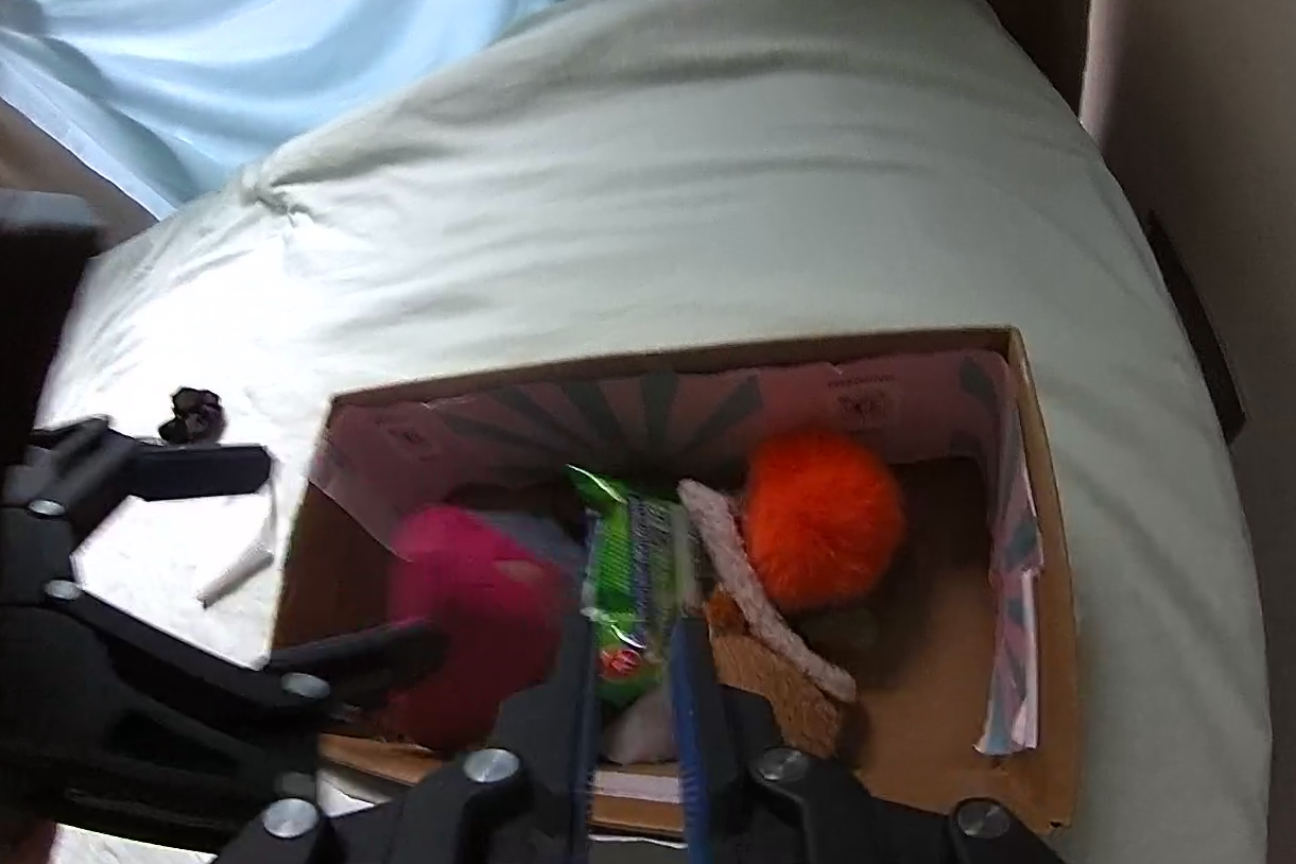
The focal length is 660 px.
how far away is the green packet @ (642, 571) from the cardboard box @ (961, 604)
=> Straight line: 0.131m.
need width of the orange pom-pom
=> 0.057m, roughly.
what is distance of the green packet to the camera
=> The green packet sits about 0.232m away.
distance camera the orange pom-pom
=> I'd say 0.214m.
